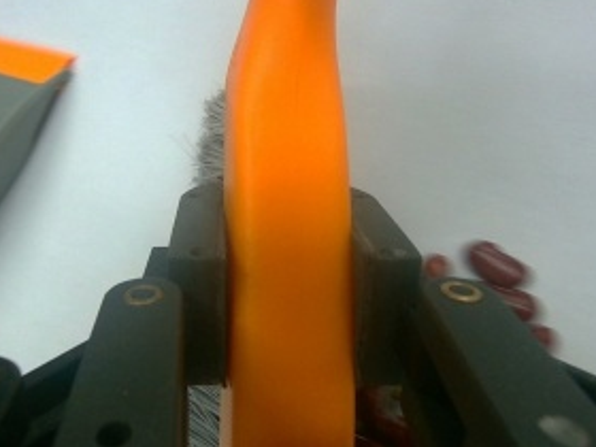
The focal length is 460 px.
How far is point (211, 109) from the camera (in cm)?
15.4
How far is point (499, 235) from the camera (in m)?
0.12
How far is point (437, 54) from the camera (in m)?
0.13
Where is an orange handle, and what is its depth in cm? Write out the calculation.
Pixel: (288, 394)
Edge pixels: (228, 227), (350, 227)
Apparent size = 350 - 228 = 122 px
Real size ≈ 2.2 cm
Depth = focal length · real size / apparent size = 460 · 2.2 / 122 = 8.3 cm
